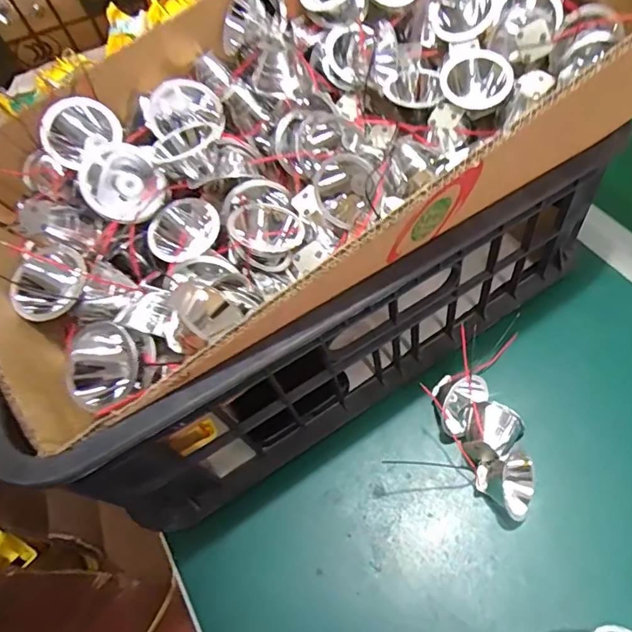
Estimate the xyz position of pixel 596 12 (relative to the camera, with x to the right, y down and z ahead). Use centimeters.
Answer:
(16.7, -18.1, 25.3)

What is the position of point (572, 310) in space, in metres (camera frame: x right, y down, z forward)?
(0.212, -0.004, 0.361)

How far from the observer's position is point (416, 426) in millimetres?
343

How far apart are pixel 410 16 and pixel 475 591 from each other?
0.390m

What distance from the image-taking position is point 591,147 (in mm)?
267

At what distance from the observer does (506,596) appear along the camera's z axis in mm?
279

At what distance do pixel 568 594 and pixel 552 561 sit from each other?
0.062 ft

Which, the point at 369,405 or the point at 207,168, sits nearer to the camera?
the point at 207,168

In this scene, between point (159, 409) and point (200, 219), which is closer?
point (159, 409)

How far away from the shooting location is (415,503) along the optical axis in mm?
316

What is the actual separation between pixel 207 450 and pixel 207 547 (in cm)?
8.2

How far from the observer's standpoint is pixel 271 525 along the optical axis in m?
0.332

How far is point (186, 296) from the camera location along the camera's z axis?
0.255 metres

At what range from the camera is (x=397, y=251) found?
248mm

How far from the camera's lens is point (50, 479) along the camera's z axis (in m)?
0.225

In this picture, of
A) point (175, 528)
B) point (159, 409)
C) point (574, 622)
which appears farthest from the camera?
point (175, 528)

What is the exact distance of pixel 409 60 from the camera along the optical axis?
31.8 centimetres

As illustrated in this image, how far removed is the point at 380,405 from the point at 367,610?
0.127m

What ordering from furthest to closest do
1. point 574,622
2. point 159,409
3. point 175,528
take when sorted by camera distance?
point 175,528 → point 574,622 → point 159,409

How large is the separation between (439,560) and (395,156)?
253 millimetres

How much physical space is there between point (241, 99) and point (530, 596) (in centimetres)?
36.0

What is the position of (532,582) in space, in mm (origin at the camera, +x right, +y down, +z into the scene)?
(134, 164, 279)
